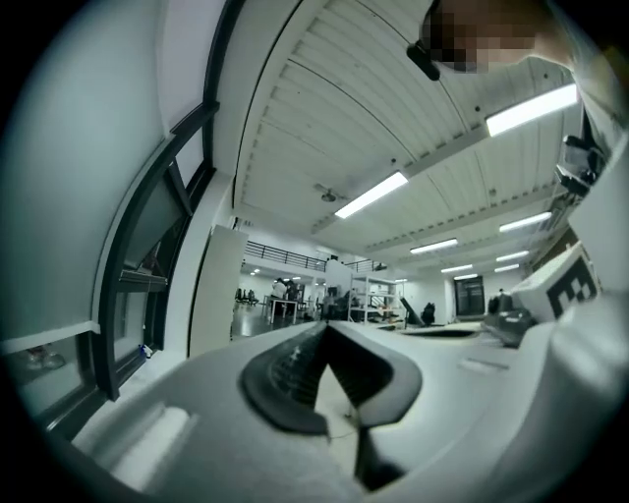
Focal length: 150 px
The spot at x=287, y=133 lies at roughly 1400 mm from the camera.
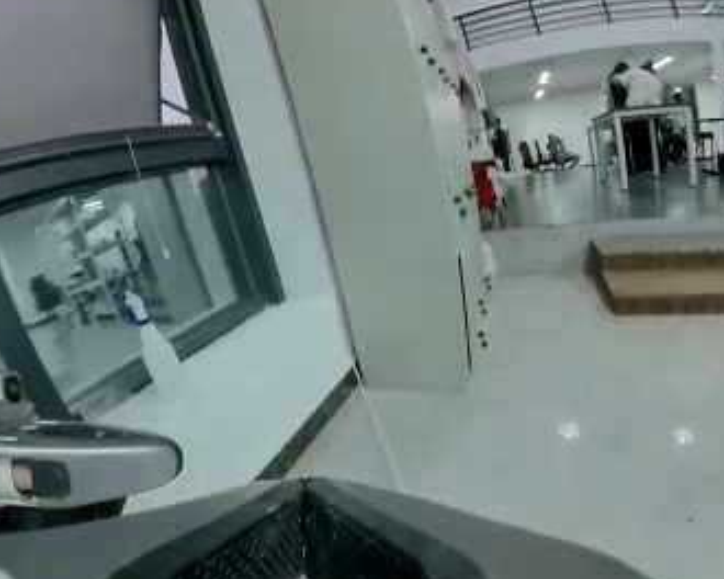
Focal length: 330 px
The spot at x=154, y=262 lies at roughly 993 mm from the camera.
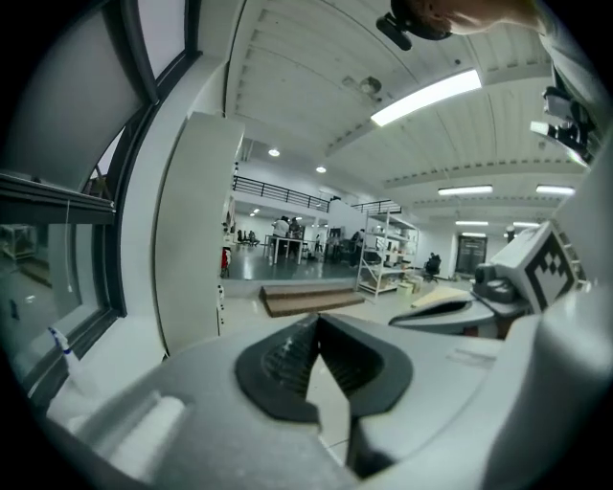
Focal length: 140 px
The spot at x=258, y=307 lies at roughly 1875 mm from the camera.
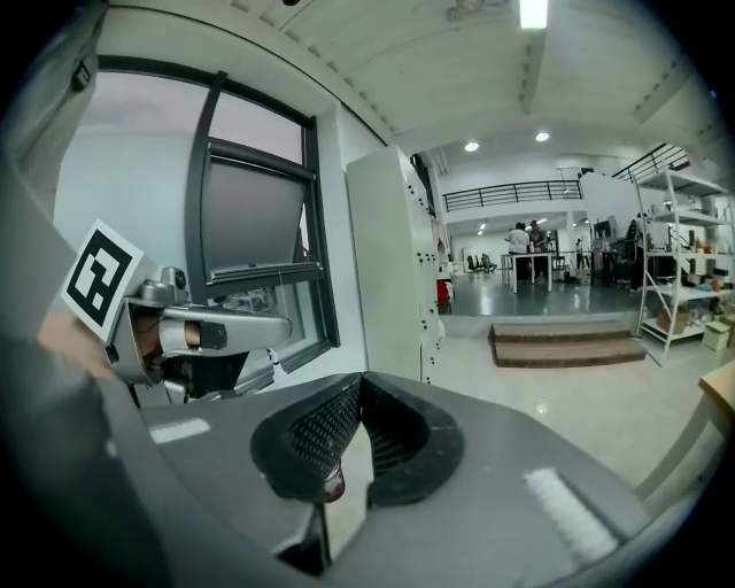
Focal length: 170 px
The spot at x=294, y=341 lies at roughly 1276 mm from the camera.
